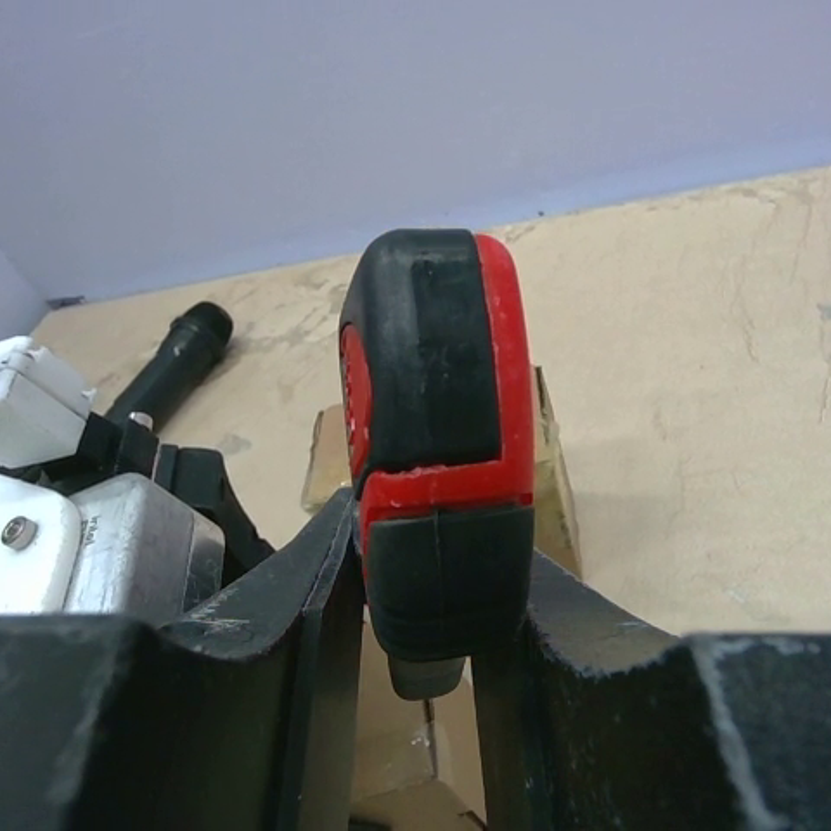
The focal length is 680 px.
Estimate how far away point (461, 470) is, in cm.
6.8
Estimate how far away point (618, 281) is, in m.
0.507
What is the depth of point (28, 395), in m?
0.115
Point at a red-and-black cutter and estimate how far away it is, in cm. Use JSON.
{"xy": [433, 338], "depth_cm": 6.7}
